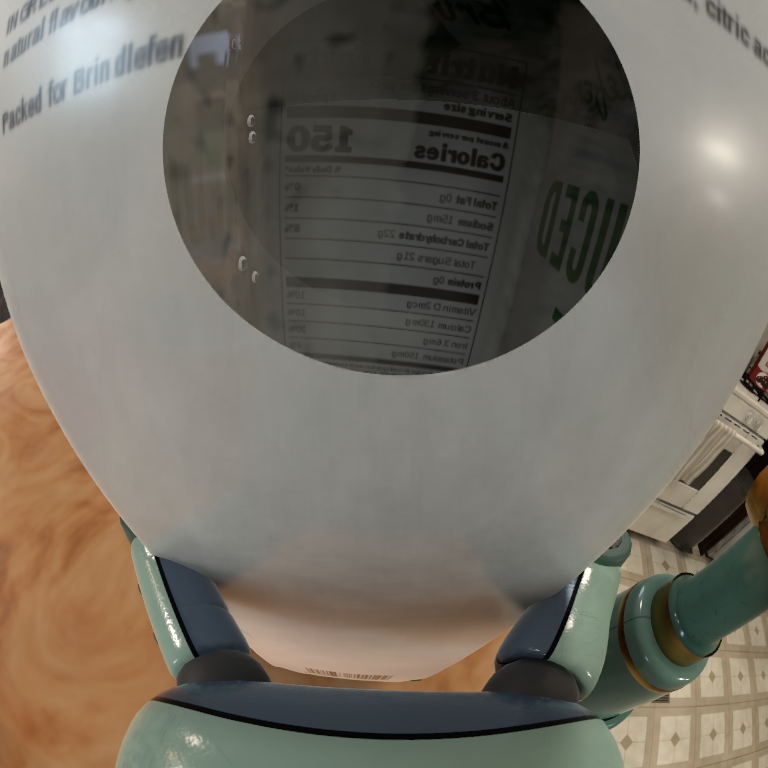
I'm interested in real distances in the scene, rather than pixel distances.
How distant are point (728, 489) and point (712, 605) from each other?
66.06 inches

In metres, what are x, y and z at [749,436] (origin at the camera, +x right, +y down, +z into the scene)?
(1.518, 0.218, 0.944)

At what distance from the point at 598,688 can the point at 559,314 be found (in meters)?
0.50

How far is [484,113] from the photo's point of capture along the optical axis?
0.06 m

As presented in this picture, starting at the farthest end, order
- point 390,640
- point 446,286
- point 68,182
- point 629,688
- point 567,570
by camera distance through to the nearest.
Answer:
1. point 629,688
2. point 446,286
3. point 390,640
4. point 567,570
5. point 68,182

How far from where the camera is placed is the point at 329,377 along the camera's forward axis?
0.02 meters

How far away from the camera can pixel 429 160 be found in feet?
0.23

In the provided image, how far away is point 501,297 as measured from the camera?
3.43 inches

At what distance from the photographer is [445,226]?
7.8 cm

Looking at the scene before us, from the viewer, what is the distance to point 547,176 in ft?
0.21

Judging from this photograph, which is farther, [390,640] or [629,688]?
[629,688]

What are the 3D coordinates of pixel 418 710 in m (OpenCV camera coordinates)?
(0.003, 0.030, 0.024)

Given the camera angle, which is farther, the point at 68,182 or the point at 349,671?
the point at 349,671

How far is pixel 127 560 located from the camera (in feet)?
0.51

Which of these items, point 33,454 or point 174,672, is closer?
point 174,672

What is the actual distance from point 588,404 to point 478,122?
7.1 cm

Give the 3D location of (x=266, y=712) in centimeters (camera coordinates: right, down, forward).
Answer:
(-1.0, 2.9, 2.2)

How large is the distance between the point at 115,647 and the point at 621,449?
0.22 m

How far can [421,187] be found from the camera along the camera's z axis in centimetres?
7.3

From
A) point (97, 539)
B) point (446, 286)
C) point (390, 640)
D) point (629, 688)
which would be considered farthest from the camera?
point (629, 688)

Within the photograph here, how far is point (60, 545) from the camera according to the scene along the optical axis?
0.460 feet

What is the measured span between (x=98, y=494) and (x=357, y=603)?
0.755ft

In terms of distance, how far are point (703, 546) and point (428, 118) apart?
8.121 feet
